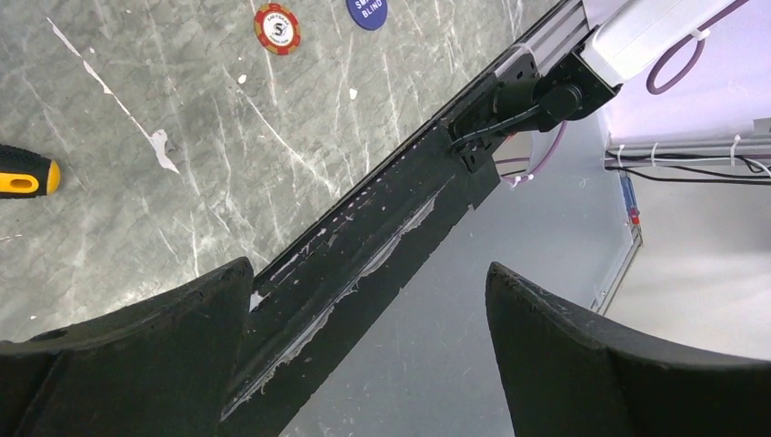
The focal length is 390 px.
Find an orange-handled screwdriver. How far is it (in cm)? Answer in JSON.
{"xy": [30, 175], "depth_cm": 21.7}
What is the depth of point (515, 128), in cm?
48.8
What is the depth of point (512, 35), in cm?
52.9
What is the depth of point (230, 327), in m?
0.127
